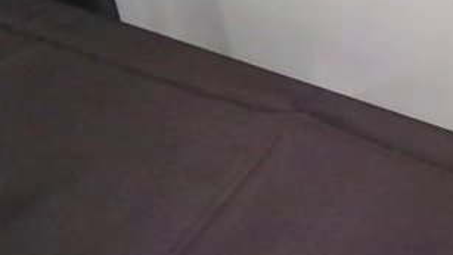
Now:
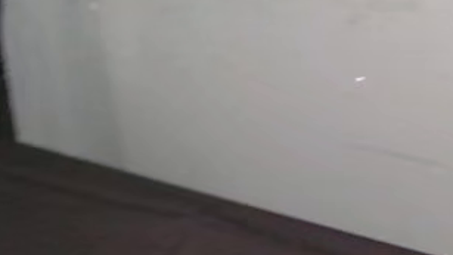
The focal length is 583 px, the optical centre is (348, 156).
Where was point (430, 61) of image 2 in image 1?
out of view
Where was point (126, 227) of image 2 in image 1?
[218, 125]
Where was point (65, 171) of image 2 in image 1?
[156, 55]
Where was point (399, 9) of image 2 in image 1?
out of view
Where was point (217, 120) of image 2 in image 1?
out of view
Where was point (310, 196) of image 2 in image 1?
[416, 60]
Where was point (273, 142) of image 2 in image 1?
[376, 0]
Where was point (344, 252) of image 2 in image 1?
[450, 160]
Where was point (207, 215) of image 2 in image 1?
[302, 111]
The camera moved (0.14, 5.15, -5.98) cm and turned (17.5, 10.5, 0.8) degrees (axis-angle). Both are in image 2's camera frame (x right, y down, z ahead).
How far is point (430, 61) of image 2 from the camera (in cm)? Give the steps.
Match in image 1: out of view, so can't triangulate
Estimated depth ≈ 67.6 cm
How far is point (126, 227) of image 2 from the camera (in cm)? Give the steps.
Match in image 1: (218, 125)
Lens distortion: small
With the camera's turn undone = (218, 125) rotated by (-17.5, -10.5, -0.8) degrees = (93, 313)
Shift in y = 313 - 227 = 86 px
Pixels from centre = 313 - 156 = 157 px
Depth = (focal length · move down - pixels from centre · move ahead) / shift = (583 · 5.15 - 157 · (-5.98)) / 86 = (3002.45 - (-938.86)) / 86 = 3941.31 / 86 = 45.8 cm
